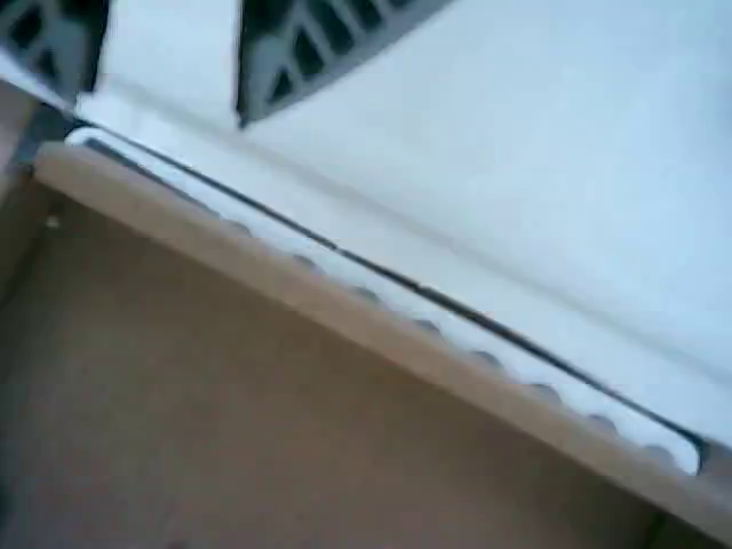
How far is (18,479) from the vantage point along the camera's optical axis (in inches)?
9.45

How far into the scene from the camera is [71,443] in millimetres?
243

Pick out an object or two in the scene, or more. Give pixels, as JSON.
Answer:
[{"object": "box wall", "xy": [343, 310]}, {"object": "box floor", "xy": [229, 435]}, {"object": "pale strip", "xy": [459, 332]}]

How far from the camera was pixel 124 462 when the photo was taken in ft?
0.793

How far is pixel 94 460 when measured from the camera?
242 mm

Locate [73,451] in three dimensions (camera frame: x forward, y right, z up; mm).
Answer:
(243, -133, -86)

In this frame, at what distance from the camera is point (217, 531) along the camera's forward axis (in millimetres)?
237

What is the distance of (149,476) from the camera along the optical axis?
241 mm

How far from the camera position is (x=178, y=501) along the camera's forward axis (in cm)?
23.9

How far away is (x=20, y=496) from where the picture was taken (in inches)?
9.40

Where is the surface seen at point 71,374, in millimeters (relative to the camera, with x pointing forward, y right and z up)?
(248, -137, -51)
